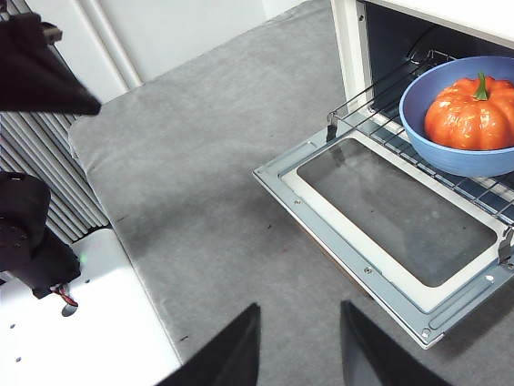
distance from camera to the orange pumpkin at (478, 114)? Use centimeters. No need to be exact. 34
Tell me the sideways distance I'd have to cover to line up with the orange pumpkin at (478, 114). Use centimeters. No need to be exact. right by 15
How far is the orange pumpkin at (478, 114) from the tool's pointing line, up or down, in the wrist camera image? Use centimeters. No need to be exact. up by 3
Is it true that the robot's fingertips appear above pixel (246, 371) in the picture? yes
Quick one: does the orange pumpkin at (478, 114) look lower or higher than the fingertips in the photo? higher
